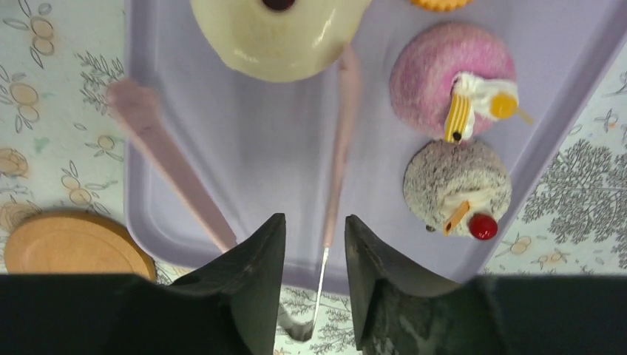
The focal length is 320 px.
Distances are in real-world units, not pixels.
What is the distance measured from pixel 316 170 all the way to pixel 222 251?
7.9cm

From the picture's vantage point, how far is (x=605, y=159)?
188 millimetres

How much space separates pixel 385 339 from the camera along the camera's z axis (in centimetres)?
6.5

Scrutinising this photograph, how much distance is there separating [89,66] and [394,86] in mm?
152

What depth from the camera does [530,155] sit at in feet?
0.588

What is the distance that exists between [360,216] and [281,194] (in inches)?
1.99

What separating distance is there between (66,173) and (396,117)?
19.0cm

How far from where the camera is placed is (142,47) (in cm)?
15.3

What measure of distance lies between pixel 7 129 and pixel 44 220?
0.180 ft

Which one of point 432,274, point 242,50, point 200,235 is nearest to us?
point 432,274

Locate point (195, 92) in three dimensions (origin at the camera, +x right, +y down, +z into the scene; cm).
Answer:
(-6.2, -4.5, 16.3)

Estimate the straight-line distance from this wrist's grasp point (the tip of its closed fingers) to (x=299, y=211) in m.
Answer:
0.047

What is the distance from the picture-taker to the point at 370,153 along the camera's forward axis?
0.590ft

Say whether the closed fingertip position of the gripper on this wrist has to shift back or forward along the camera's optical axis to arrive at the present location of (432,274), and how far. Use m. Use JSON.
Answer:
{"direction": "back", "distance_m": 0.072}

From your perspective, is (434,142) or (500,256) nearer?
(434,142)

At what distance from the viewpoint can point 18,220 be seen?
0.195m

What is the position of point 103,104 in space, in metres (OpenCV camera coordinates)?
(-0.112, -0.040, 0.166)

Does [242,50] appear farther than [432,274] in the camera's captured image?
Yes

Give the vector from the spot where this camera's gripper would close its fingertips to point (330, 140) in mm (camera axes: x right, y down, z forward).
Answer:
(8, -40, 27)

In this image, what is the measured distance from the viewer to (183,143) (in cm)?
17.4

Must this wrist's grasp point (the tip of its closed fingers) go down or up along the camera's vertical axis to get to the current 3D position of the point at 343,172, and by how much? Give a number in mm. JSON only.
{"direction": "up", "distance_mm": 23}

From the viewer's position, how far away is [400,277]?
0.244ft

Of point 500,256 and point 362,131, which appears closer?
point 362,131

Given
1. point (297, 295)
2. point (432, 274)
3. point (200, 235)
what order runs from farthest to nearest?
point (297, 295) > point (200, 235) > point (432, 274)

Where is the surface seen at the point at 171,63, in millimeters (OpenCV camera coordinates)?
(-72, -58, 156)

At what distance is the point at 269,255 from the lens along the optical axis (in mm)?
102

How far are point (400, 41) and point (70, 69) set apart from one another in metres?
0.164
